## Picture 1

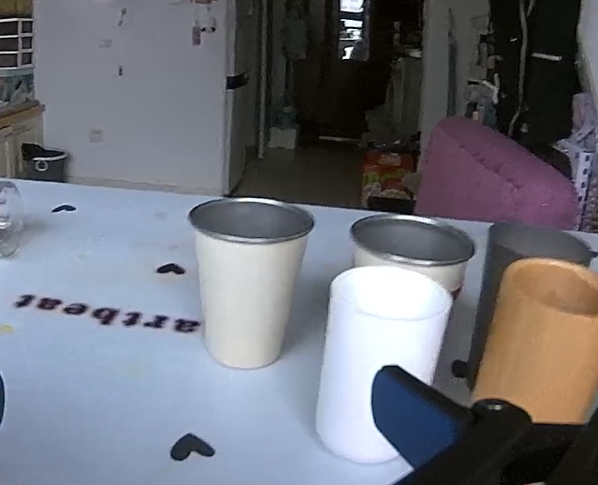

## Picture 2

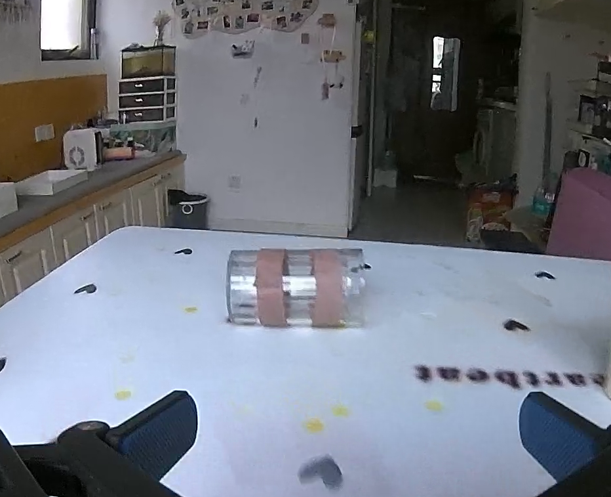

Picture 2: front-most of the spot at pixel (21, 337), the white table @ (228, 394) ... white table @ (228, 394)
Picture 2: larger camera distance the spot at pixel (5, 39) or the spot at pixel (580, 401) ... spot at pixel (5, 39)
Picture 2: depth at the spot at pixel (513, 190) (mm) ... 2769
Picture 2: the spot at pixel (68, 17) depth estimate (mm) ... 2521
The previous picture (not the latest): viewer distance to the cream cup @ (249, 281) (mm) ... 348
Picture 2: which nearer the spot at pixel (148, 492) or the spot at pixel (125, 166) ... spot at pixel (148, 492)
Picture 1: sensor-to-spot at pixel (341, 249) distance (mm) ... 597
